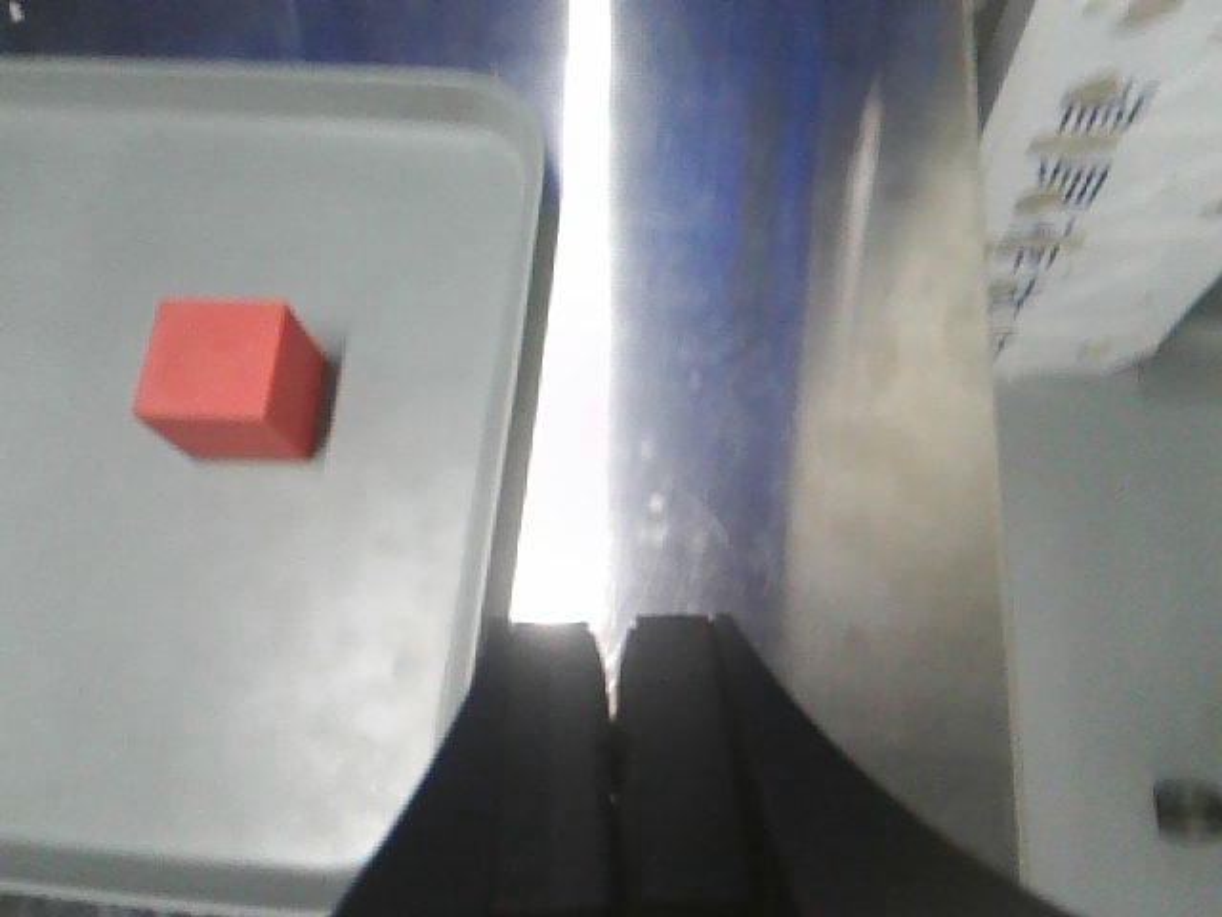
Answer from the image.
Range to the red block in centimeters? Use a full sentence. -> From the lens, the red block is about 24.7 centimeters away.
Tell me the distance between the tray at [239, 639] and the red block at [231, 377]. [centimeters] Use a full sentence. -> Taking depth into account, the tray at [239, 639] and the red block at [231, 377] are 7.2 centimeters apart.
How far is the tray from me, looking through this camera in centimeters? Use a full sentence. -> In this image, the depth of the tray is roughly 25.9 centimeters.
